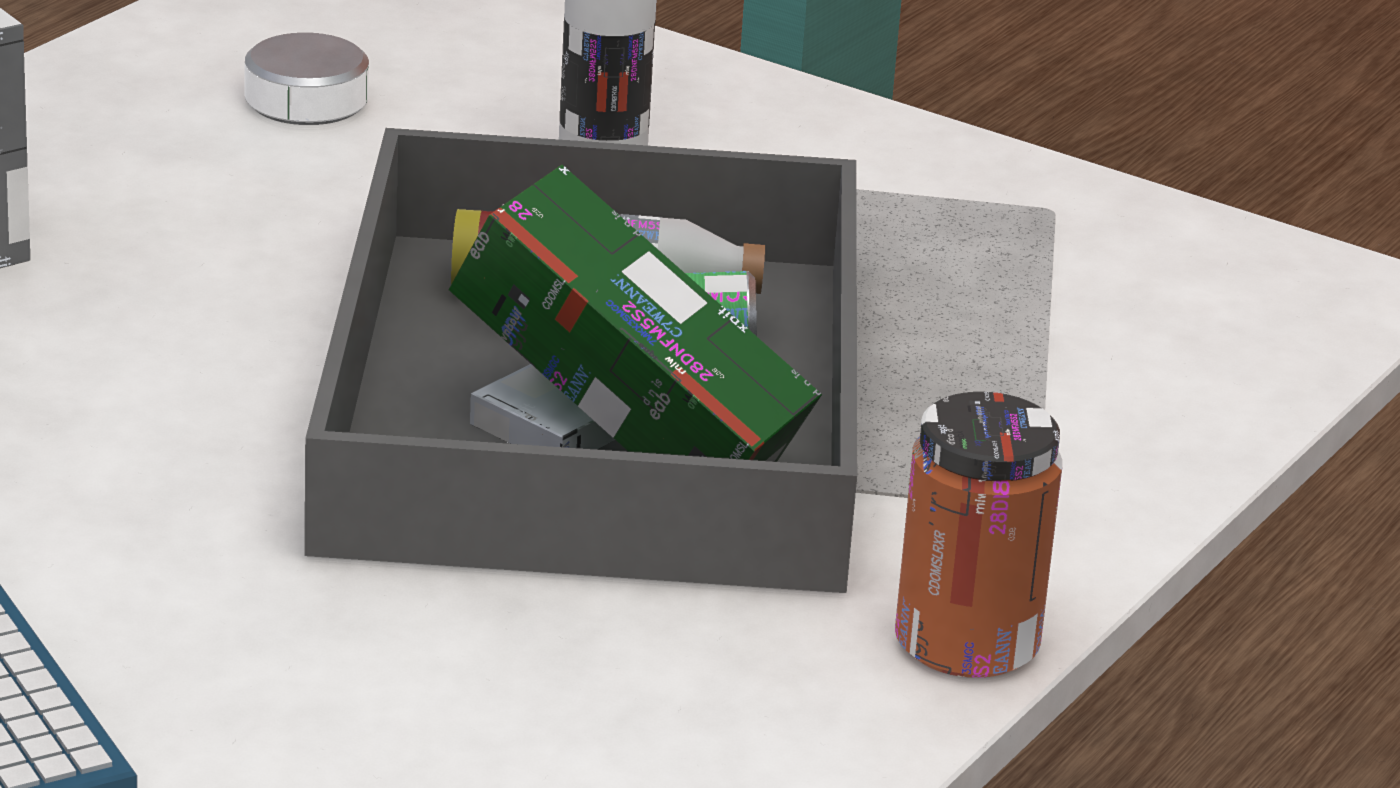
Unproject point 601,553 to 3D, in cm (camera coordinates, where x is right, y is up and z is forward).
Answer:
(-5.4, -8.8, 206.3)

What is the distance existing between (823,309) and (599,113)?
0.728 feet

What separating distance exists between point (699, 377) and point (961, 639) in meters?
0.223

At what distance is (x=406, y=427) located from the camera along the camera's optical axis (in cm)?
219.6

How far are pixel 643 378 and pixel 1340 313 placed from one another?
0.540 meters

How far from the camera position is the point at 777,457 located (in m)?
2.158

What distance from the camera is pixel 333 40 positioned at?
260.1cm

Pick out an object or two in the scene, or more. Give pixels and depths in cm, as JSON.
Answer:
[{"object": "jar", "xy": [979, 534], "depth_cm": 195.6}, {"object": "box", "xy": [627, 330], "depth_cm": 209.3}]

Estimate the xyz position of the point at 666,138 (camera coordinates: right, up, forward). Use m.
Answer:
(-0.023, 0.175, 2.576)

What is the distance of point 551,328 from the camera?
2121 mm

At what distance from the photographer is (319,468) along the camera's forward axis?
2.043 metres

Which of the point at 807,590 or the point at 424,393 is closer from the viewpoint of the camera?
the point at 807,590

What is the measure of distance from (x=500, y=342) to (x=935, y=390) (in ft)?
0.876

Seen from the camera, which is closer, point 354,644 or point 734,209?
point 354,644

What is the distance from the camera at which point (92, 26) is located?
2.684 m

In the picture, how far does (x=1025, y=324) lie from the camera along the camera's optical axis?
7.748 feet

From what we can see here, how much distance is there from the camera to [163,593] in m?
2.032

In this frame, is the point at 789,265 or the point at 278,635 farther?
the point at 789,265
